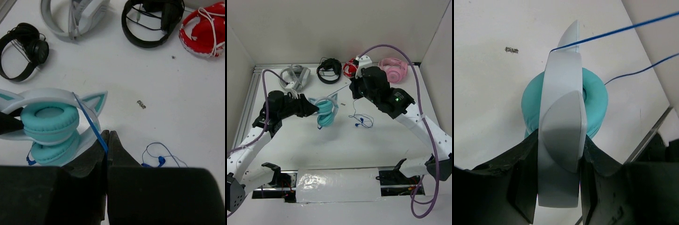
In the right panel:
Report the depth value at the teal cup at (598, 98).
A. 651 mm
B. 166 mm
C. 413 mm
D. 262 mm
B
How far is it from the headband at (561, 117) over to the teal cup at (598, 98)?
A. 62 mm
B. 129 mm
A
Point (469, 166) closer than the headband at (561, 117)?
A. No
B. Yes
A
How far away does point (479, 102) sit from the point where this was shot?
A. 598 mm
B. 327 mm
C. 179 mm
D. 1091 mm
B
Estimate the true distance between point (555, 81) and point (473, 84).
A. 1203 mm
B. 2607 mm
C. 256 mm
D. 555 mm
C
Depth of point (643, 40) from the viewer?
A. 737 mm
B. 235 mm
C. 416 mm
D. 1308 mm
A
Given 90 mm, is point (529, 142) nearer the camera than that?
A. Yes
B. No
B
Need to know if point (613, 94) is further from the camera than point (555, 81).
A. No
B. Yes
B
